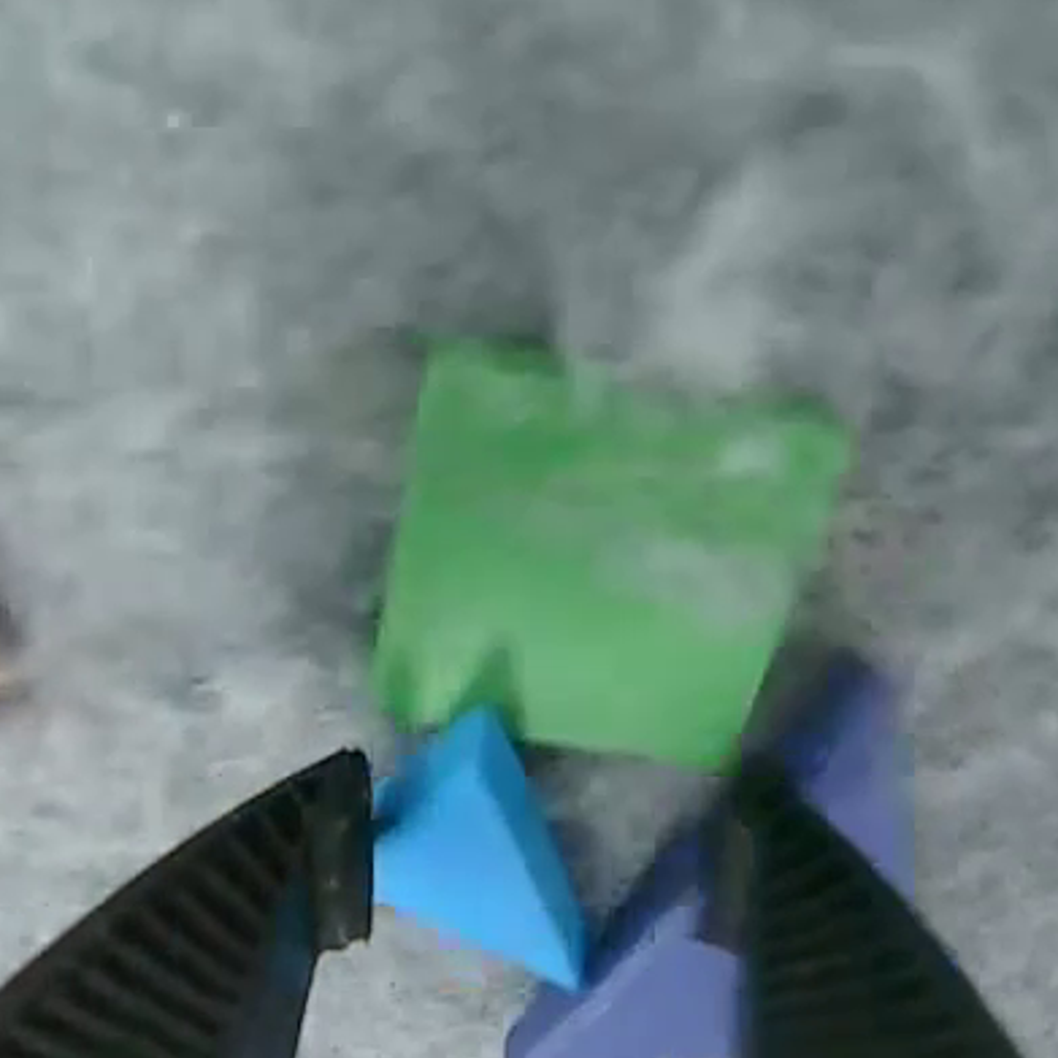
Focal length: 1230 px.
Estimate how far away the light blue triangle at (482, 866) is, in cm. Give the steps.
True size ≈ 1.9 cm
Edge pixels: (390, 908), (553, 835)
Apparent size = √((553 - 390)² + (908 - 835)²) = 179 px
Distance = focal length · true size / apparent size = 1230 · 1.9 / 179 = 13.1 cm
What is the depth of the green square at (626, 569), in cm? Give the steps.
True size ≈ 3.8 cm
Edge pixels: (396, 525), (795, 603)
Apparent size = √((795 - 396)² + (603 - 525)²) = 407 px
Distance = focal length · true size / apparent size = 1230 · 3.8 / 407 = 11.5 cm
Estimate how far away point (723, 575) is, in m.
0.114
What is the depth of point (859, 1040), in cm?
8.8
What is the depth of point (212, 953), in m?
0.097
